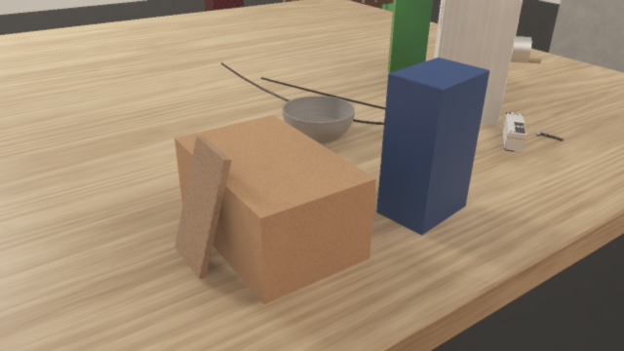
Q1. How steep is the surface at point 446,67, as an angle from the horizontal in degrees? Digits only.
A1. 0

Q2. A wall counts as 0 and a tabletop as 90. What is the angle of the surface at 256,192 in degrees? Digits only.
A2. 90

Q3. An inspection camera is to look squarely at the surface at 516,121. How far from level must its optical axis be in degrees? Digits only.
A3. 90

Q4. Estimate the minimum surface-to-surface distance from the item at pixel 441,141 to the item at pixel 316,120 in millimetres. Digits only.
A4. 110

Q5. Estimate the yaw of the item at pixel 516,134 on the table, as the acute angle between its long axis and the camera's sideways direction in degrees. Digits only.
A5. 74

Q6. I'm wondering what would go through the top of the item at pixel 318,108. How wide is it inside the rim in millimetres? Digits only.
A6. 75

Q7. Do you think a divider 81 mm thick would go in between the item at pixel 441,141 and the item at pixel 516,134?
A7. yes

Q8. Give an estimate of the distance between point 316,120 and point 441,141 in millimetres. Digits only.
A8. 235

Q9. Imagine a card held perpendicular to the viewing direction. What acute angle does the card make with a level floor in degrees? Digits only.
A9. 61

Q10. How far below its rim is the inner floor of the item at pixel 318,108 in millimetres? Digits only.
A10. 21

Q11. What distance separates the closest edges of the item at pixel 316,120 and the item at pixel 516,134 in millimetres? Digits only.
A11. 157

